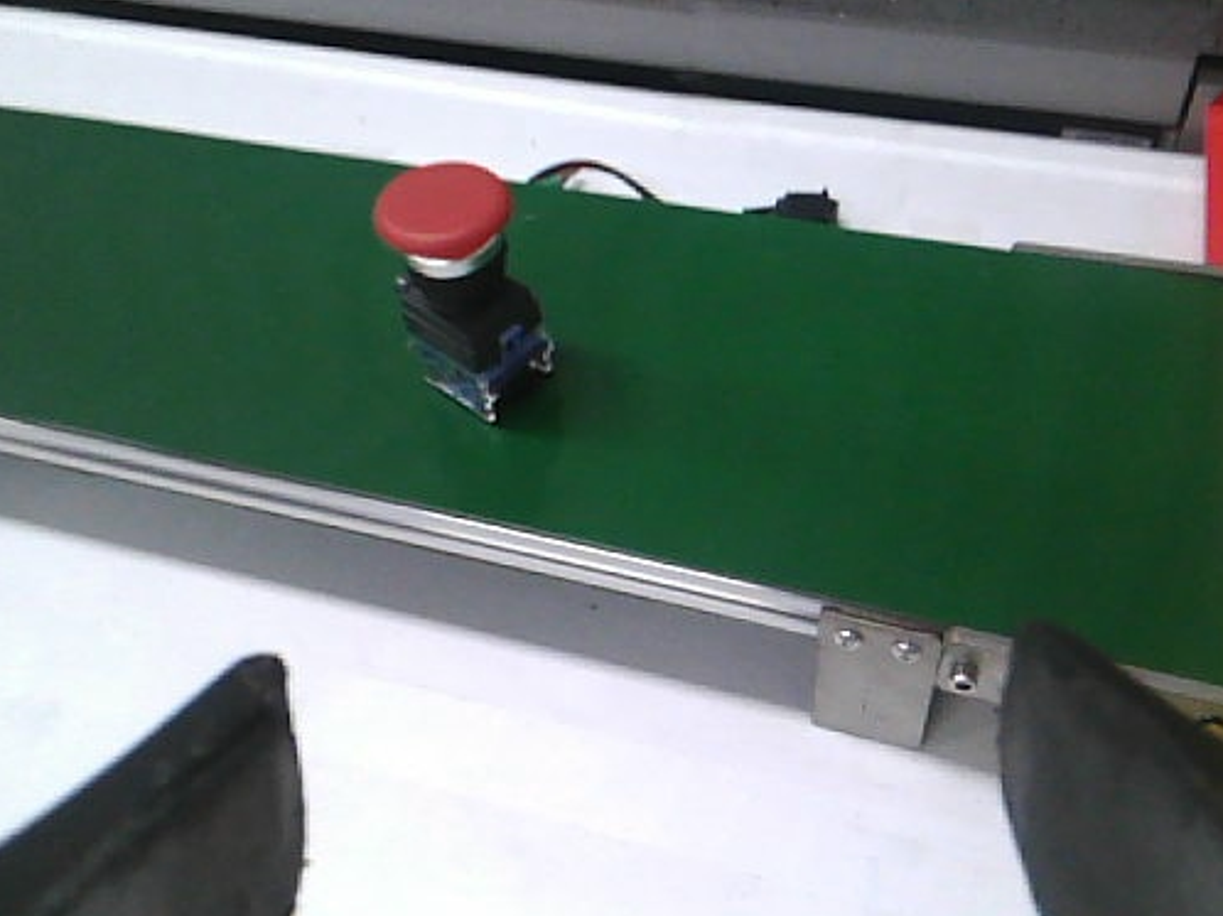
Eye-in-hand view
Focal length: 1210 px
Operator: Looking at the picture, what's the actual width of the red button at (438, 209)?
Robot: about 3.6 centimetres
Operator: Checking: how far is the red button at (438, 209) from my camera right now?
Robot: about 31.9 centimetres
